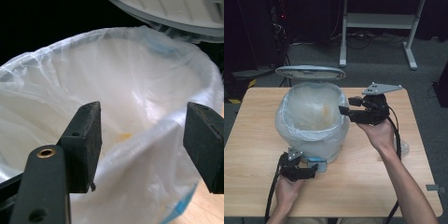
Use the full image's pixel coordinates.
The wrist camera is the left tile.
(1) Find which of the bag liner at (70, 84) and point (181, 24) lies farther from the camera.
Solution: the bag liner at (70, 84)
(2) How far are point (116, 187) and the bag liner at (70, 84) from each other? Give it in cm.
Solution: ~17 centimeters
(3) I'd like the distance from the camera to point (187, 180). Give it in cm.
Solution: ~15 centimeters
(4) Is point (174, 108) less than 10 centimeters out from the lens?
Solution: nope
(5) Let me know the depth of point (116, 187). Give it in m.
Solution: ~0.13 meters
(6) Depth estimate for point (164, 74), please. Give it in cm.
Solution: ~23 centimeters
